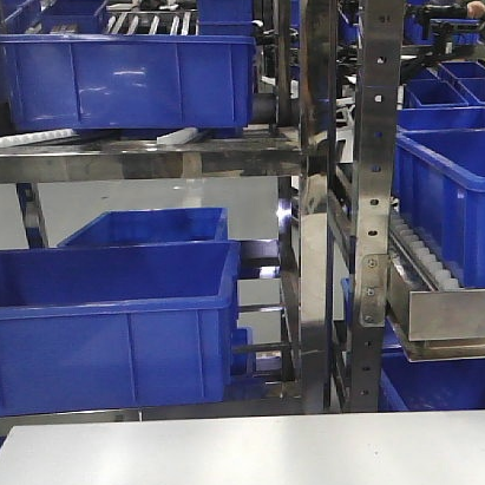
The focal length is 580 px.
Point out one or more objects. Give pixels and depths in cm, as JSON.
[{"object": "blue bin", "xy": [150, 225], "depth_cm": 156.7}, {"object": "blue bin", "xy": [44, 329], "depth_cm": 84.1}, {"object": "blue bin upper left shelf", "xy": [100, 83], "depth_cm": 111.1}]
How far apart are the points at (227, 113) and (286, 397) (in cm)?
55.5
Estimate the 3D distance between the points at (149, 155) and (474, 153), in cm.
68.0
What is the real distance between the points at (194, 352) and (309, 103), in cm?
40.3
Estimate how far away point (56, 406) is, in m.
0.878
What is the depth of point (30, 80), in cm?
108.9
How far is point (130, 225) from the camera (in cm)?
155.7
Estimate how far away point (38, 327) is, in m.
0.842
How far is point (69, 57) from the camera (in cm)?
109.3
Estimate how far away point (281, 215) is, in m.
1.687
